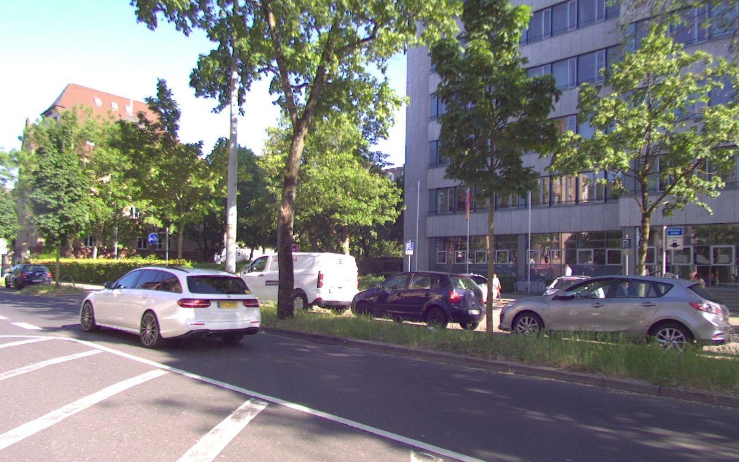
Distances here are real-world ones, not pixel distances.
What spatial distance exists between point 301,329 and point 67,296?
60.7 feet

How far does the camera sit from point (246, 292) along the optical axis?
27.6 feet

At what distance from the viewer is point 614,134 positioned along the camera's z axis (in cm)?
2142

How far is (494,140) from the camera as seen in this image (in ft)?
31.7

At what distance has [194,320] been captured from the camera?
7.93m

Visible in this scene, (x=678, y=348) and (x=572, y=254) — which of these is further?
(x=572, y=254)

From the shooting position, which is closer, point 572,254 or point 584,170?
point 584,170

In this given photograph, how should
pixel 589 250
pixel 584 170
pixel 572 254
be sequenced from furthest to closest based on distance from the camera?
pixel 572 254, pixel 589 250, pixel 584 170

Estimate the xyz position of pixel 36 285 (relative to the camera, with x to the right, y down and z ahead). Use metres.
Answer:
(-18.28, 2.94, 27.36)

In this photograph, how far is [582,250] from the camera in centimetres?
3131

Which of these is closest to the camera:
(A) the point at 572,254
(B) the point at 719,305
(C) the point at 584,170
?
(B) the point at 719,305

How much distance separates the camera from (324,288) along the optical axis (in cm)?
1513

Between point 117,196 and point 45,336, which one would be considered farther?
point 117,196

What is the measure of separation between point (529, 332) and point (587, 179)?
12066 millimetres

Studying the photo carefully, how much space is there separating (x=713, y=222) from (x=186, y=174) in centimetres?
2499

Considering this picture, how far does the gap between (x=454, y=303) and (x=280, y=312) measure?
4543 mm

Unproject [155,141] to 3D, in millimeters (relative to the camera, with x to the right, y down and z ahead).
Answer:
(-7723, -3122, 18096)

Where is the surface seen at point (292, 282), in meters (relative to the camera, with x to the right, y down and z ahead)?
(-2.01, 1.32, 12.94)

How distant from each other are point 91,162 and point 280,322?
44.1 meters

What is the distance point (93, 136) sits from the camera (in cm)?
4291

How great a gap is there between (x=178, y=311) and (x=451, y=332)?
5856 millimetres

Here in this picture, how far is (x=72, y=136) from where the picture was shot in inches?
1014

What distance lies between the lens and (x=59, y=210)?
25.1 meters
